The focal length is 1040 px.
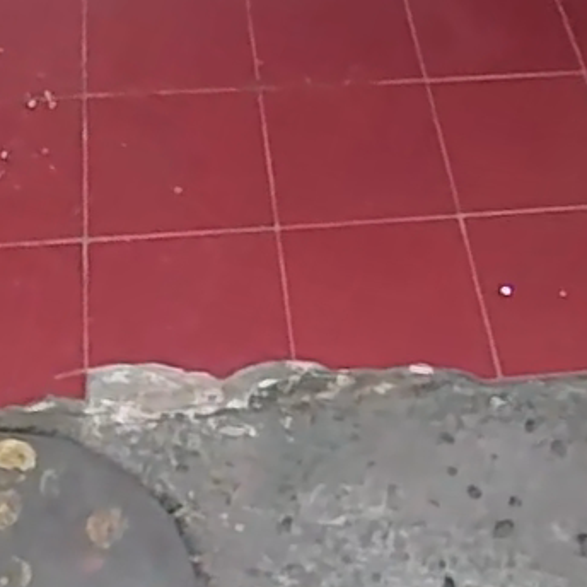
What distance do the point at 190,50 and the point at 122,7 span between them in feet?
0.349

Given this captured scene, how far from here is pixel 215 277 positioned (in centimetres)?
108.1

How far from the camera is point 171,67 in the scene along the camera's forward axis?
125.4 cm

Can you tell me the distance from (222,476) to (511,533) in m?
0.281

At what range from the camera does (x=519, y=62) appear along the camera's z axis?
4.129 feet

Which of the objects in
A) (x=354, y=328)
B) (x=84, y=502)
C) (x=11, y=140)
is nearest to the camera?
(x=84, y=502)

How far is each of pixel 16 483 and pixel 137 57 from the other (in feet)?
1.810

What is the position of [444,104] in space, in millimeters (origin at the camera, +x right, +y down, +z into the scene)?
(182, -227, 1236)

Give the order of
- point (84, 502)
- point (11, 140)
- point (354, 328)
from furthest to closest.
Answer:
point (11, 140), point (354, 328), point (84, 502)

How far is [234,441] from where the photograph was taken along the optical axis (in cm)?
103.0

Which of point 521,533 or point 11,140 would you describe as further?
point 11,140

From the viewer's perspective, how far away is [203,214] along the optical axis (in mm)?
1128

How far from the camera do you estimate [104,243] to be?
3.607ft

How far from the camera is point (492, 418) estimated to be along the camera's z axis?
3.439ft

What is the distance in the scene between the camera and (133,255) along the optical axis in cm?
109.5

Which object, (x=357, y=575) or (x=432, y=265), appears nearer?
(x=357, y=575)

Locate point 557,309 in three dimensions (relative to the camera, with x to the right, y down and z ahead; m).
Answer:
(0.279, 0.017, 1.090)

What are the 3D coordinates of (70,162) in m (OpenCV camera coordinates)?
(-0.252, -0.149, 1.180)

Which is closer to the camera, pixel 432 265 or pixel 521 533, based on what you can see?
pixel 521 533

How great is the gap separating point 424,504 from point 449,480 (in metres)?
0.036

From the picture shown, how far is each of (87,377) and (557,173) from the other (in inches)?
22.58

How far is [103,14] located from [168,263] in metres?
0.381

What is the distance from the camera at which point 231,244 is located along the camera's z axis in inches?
43.66
